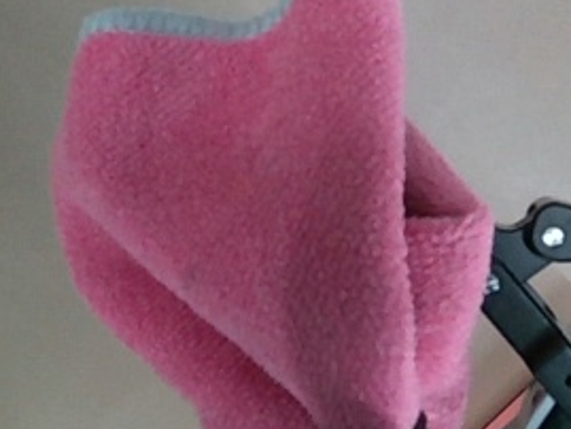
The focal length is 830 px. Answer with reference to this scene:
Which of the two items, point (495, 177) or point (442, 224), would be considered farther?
point (495, 177)

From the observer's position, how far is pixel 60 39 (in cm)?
54.2

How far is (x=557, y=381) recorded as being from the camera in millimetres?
188

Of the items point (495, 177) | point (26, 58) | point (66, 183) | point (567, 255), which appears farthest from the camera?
point (495, 177)

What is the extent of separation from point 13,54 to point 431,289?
45.8 centimetres

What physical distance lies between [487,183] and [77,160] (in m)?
0.667

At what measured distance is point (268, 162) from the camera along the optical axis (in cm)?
14.2

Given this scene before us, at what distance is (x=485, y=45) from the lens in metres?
0.679

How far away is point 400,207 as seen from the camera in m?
0.131

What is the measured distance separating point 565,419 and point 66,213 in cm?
11.9

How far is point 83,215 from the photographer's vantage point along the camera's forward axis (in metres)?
0.160

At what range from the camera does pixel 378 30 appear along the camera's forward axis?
139mm

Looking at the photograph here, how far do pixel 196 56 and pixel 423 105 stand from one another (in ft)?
1.813

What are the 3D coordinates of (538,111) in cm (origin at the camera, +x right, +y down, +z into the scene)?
(23.9, -9.8, 75.2)

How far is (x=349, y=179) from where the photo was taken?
0.132 metres

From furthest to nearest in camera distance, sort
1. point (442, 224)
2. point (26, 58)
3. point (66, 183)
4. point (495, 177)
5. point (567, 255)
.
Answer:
point (495, 177)
point (26, 58)
point (567, 255)
point (66, 183)
point (442, 224)

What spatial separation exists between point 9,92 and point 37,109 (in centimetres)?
2.0

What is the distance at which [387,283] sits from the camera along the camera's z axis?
12.8cm

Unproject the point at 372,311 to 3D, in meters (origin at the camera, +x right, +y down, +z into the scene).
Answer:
(0.014, 0.015, 0.128)

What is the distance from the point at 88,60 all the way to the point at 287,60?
38 mm

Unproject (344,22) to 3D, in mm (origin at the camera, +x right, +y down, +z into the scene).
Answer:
(10, -33, 142)

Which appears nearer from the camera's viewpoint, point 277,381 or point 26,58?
point 277,381
